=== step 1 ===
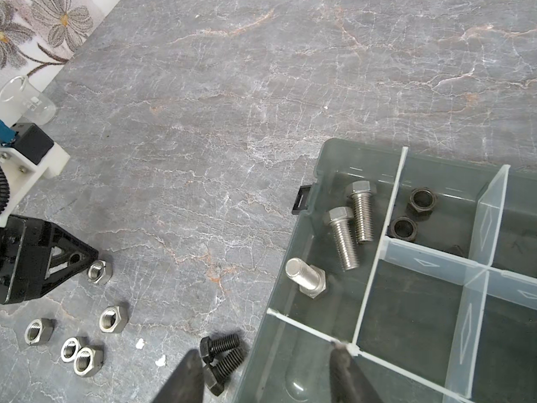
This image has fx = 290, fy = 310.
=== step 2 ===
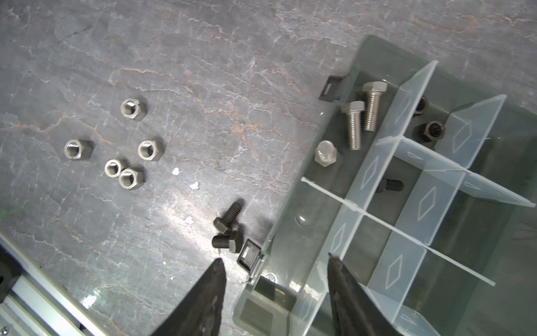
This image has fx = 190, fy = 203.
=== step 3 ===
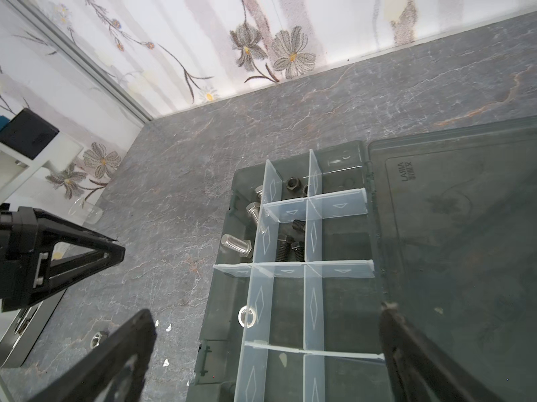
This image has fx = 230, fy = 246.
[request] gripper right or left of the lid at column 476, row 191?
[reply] Left.
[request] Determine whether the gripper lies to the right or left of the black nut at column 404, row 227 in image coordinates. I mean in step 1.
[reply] Left.
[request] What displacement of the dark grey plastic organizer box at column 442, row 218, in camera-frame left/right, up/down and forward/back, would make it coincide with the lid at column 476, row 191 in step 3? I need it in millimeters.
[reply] Right: 33 millimetres, then up: 27 millimetres, then back: 3 millimetres.
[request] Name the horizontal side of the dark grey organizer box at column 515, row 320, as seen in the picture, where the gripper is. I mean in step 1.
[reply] Left.
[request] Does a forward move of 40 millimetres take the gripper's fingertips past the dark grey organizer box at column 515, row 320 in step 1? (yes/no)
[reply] No.
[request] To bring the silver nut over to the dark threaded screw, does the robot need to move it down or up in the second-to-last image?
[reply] Down.
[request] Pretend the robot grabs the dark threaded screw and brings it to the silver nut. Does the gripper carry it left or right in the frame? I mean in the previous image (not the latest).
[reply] Left.
